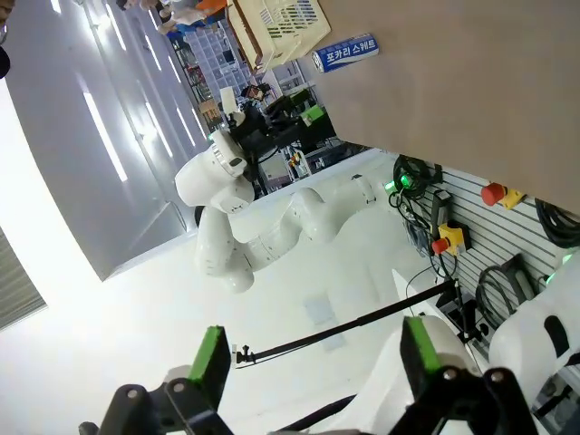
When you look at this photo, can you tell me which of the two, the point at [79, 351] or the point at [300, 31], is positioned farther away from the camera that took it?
the point at [79, 351]

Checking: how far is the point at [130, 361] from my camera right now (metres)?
1.51 m

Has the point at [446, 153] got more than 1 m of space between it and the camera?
nope

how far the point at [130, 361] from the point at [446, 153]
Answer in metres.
1.68 m

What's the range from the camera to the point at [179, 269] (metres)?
1.39 m

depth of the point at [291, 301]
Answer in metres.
1.39 m

